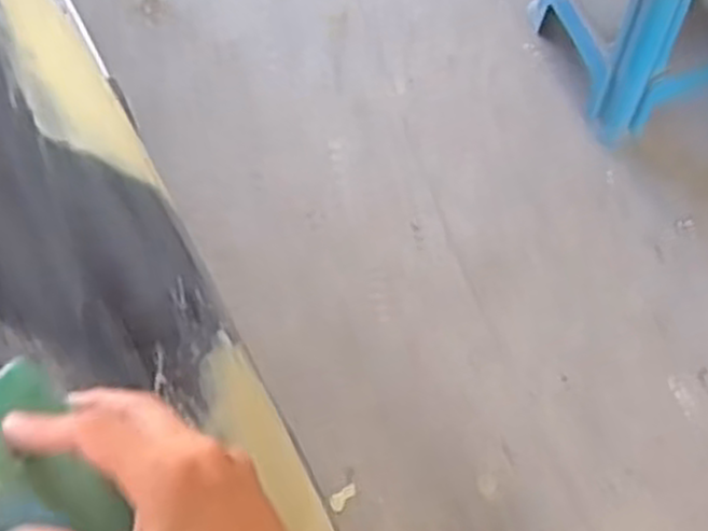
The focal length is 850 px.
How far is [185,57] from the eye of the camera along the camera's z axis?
5.525ft

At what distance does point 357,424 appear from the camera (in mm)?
1410

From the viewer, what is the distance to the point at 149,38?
5.617 ft

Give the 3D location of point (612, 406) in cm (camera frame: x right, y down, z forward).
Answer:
(44.1, 24.1, 139.7)

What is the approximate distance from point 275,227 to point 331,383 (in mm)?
293

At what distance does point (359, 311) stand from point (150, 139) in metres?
0.47

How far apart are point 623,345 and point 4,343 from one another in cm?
116.2

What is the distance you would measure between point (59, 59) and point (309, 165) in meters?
0.89

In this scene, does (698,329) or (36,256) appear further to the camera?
(698,329)

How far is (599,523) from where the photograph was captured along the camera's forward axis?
1.33m

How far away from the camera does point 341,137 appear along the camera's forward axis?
1617 millimetres

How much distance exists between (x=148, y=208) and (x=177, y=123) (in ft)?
3.10

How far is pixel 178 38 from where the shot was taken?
5.616ft

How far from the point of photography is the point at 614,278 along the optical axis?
148.0 cm

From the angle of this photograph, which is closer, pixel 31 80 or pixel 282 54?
pixel 31 80

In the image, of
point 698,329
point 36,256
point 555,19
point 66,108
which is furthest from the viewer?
point 555,19

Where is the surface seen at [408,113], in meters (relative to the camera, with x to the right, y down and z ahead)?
(0.110, -0.294, 1.636)

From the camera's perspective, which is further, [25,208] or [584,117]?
[584,117]

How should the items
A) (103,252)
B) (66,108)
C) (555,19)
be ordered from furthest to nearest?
(555,19) > (66,108) > (103,252)

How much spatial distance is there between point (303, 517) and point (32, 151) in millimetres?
324

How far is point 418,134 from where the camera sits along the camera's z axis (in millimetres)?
1618

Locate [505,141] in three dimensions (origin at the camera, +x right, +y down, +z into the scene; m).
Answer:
(0.294, -0.239, 1.601)

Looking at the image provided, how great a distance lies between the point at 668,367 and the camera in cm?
141.0
